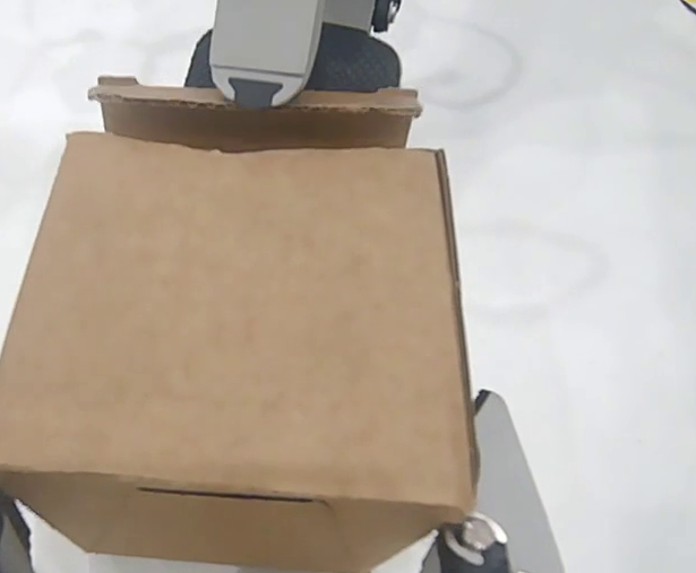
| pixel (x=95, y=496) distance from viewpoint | 83 mm |
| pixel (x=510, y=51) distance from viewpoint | 305 mm |
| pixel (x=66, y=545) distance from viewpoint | 134 mm |
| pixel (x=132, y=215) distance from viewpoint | 107 mm |
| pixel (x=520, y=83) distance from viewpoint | 291 mm |
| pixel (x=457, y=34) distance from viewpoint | 307 mm |
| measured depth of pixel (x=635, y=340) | 213 mm |
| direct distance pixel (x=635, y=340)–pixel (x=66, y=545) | 204 mm |
